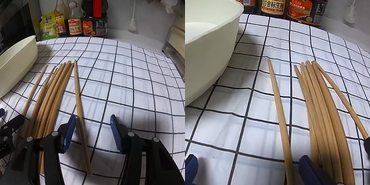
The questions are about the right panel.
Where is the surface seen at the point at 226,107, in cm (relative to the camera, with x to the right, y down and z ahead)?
(-5.4, 1.5, 14.9)

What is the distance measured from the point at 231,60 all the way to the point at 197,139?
0.132 m

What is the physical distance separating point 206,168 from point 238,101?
0.081 meters

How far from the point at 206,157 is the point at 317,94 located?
15.0 cm

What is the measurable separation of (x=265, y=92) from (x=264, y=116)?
36mm

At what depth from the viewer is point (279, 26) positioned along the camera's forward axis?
30.6 centimetres

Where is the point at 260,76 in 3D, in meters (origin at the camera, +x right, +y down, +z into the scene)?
(-0.022, -0.021, 0.193)

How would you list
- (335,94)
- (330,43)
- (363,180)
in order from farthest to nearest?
(330,43)
(335,94)
(363,180)

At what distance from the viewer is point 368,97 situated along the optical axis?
228mm

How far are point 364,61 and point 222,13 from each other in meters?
0.327

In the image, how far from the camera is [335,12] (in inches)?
15.88

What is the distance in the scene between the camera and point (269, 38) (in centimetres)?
28.0

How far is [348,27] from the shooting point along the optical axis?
425 millimetres

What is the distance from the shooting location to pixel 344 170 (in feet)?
0.407

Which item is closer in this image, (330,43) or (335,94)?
(335,94)

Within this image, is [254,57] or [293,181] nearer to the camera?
[293,181]

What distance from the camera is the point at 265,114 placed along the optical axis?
15.3 centimetres

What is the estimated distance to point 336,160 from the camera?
0.129m

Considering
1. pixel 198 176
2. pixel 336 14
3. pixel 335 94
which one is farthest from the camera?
pixel 336 14

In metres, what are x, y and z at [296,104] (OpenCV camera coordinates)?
(0.022, 0.014, 0.172)

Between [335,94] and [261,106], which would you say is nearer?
[261,106]

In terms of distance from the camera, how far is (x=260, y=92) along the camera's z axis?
0.174 metres

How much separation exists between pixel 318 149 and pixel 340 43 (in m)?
0.279
